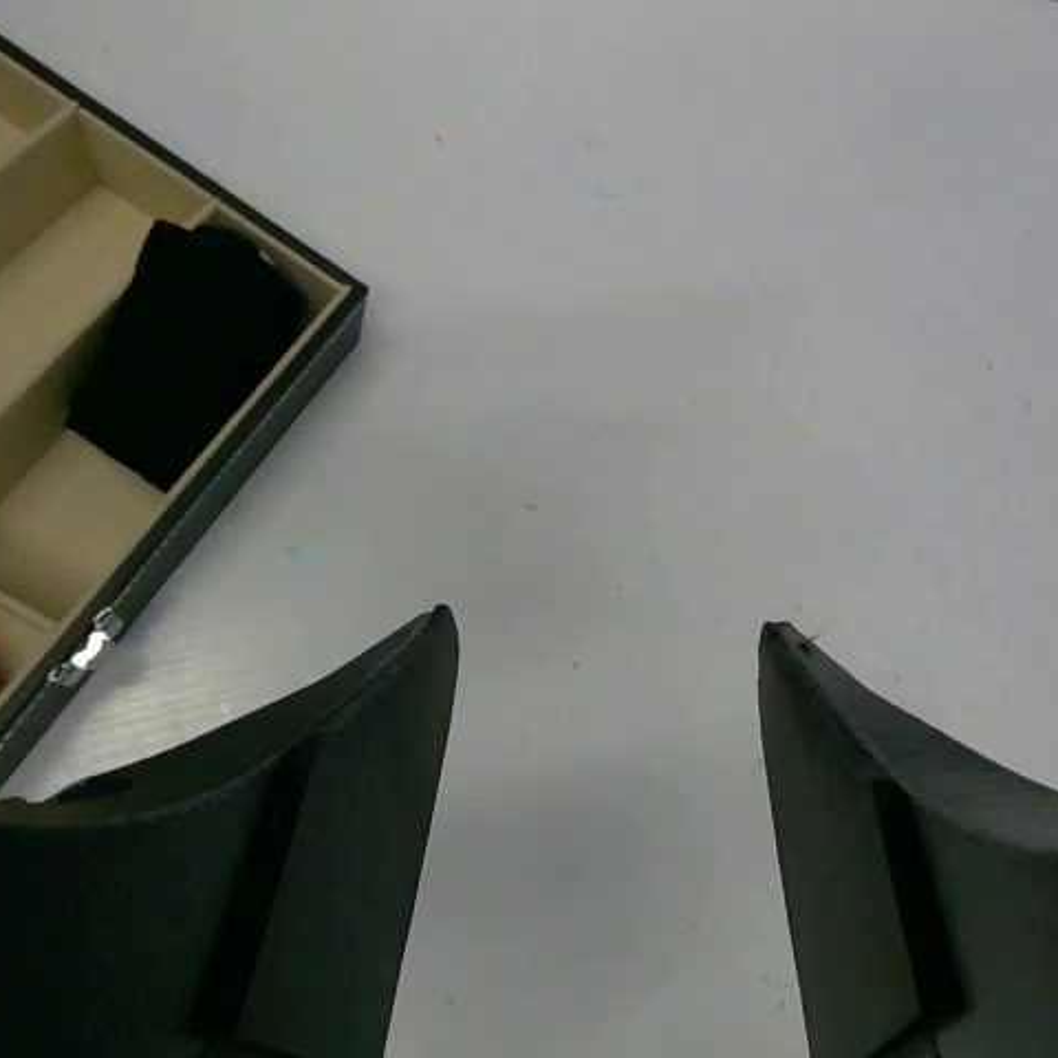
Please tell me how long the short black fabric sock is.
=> 9.5 centimeters.
